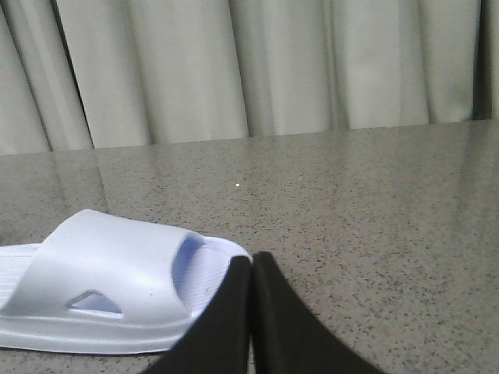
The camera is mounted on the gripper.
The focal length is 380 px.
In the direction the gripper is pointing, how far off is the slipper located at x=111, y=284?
Around 0.085 metres
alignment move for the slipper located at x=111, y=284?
Left 0.079 metres and down 0.061 metres
